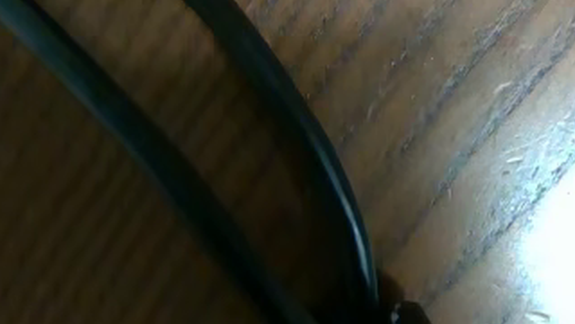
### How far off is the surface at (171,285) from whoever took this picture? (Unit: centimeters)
Roughly 10 centimeters.

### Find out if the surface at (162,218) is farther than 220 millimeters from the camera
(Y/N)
N.

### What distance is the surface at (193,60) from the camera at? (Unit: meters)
Roughly 0.09 meters.

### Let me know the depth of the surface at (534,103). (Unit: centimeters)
Roughly 9 centimeters.

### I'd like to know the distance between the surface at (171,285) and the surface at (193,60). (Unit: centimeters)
Roughly 4 centimeters.

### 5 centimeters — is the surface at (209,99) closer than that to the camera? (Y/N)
N.

